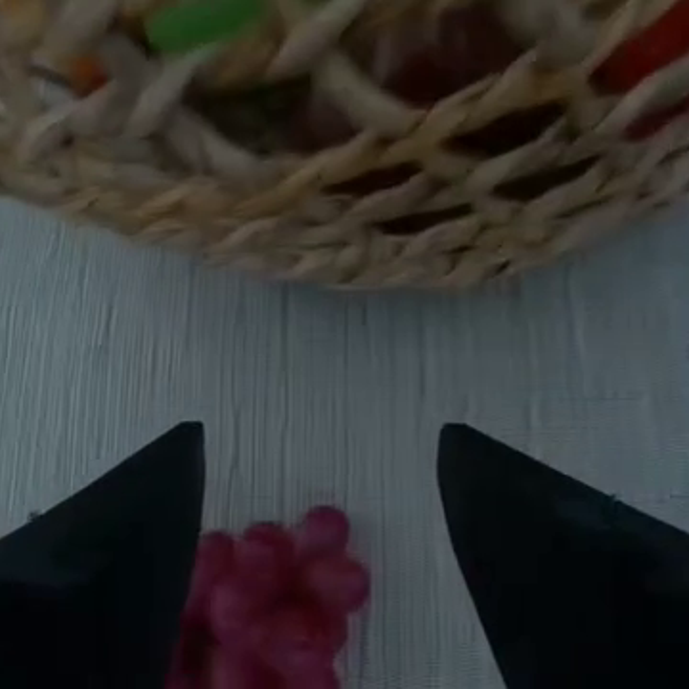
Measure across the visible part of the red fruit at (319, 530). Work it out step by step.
Real span ≈ 1.7 cm
Edge pixels: (295, 534), (348, 527)
Apparent span = √((348 - 295)² + (534 - 527)²) = 53 px
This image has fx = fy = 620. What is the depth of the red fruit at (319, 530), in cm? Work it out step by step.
Distance from the camera = focal length · real span / apparent span = 620 · 1.7 / 53 = 19.9 cm
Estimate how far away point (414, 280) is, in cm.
16.3
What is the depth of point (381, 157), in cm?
10.8
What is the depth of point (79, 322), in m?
0.243
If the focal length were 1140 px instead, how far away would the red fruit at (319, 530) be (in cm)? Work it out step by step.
Distance from the camera = focal length · real span / apparent span = 1140 · 1.7 / 53 = 36.6 cm
